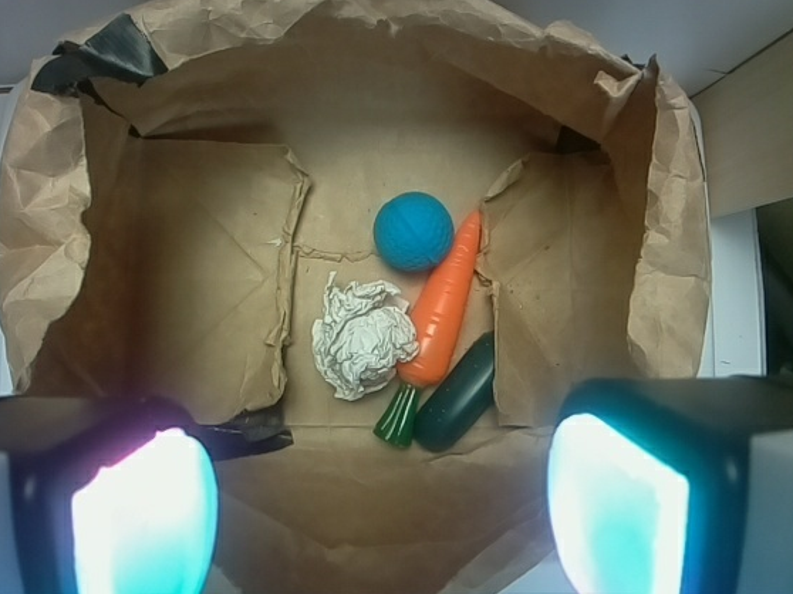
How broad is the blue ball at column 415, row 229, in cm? Around 3.9 cm.
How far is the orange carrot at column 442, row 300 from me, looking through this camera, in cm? Around 23.2 cm.
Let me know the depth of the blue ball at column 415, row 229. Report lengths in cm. Around 22.0 cm.
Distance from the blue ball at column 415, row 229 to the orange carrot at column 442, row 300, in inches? Around 1.5 in.
